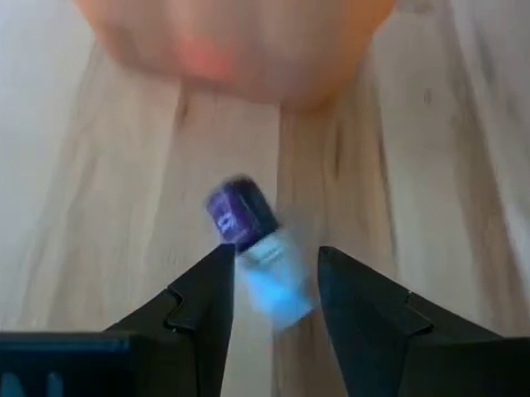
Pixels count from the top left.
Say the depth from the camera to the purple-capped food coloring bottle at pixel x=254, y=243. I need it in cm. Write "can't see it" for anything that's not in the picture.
11.4 centimetres

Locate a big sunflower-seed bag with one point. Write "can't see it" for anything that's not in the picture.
can't see it

